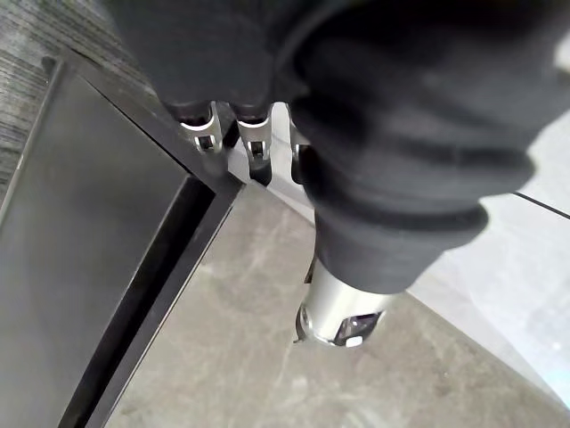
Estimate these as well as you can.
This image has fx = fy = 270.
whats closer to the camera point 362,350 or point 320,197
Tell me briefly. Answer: Point 320,197, it seems.
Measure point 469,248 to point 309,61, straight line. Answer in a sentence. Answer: It's about 0.488 m.
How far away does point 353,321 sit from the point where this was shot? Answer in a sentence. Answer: That's 0.096 m.
